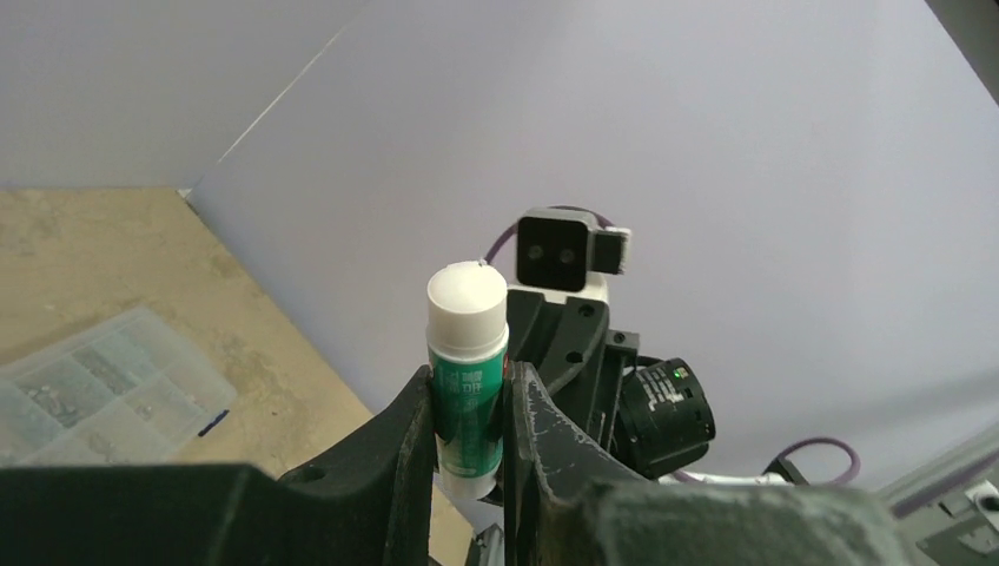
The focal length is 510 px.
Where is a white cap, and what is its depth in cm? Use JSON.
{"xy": [467, 311], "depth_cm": 10.4}
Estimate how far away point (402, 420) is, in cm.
9.7
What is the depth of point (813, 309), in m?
0.70
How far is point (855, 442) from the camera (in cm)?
73.3
